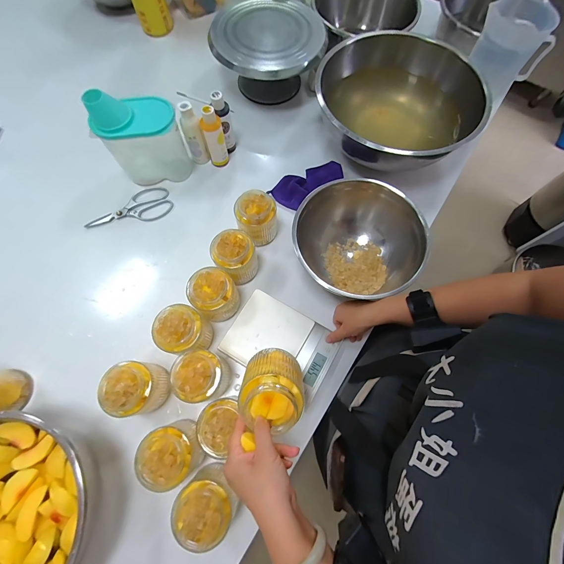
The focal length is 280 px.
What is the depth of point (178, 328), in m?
0.479
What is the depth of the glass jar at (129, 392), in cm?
48.9
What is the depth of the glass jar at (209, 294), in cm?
54.2
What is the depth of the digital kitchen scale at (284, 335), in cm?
55.6
